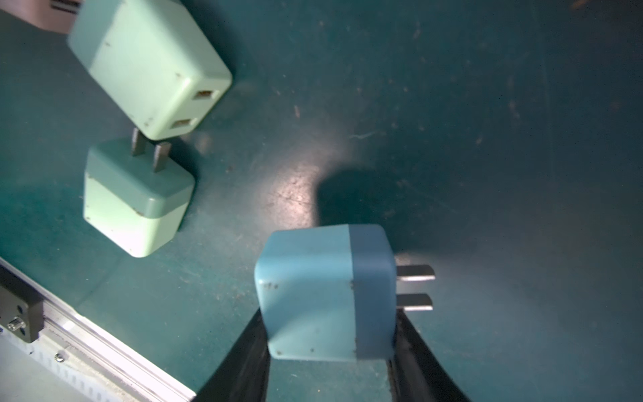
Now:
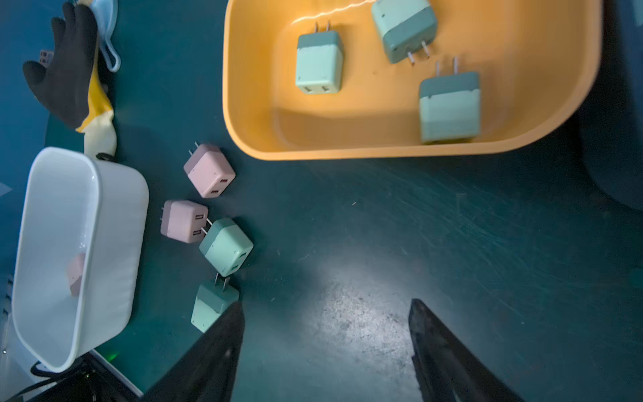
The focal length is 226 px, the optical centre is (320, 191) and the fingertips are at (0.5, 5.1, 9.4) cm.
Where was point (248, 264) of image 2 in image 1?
[218, 124]
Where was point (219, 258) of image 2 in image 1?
[131, 85]
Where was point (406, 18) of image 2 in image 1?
out of view
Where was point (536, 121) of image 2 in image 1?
out of view
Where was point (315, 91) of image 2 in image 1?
out of view
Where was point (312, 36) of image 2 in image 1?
out of view
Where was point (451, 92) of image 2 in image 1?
out of view
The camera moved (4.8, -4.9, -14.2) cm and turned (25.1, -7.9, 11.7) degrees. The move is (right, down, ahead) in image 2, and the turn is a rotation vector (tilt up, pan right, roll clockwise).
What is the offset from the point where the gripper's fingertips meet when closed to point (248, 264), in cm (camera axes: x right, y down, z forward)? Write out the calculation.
Same point in image 1: (218, 124)
Lens distortion: small, but non-square pixels can throw off triangulation
Estimated depth ~ 26.0 cm
Right of the camera ~ -8.3 cm
Down from the camera ~ 7.9 cm
Offset = (right, down, depth) - fingertips = (-8.3, 7.9, 26.0) - (0.5, 5.1, 9.4) = (-8.8, 2.8, 16.6) cm
Is that point where the fingertips would close? no
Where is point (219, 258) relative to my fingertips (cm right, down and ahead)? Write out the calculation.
Same point in image 1: (131, 85)
Lens distortion: small
Corrected for the turn = (131, 85) rotated by (-25.1, 7.9, -11.7) degrees = (183, 225)
Parallax in x = 183 - 219 = -36 px
Pixels from centre = 183 - 320 = -137 px
Depth = (focal length * move right - pixels from centre * move ahead) / parallax = (226 * 4.8 - (-137) * (-14.2)) / (-36) = (1084.8 - 1945.4) / (-36) = -860.6 / (-36) = 23.9 cm
Right of the camera ~ -10.8 cm
Down from the camera ~ 6.7 cm
Offset = (right, down, depth) - fingertips = (-10.8, 6.7, 23.9) - (0.5, 5.1, 9.4) = (-11.3, 1.6, 14.5) cm
Is that point where the fingertips would close? no
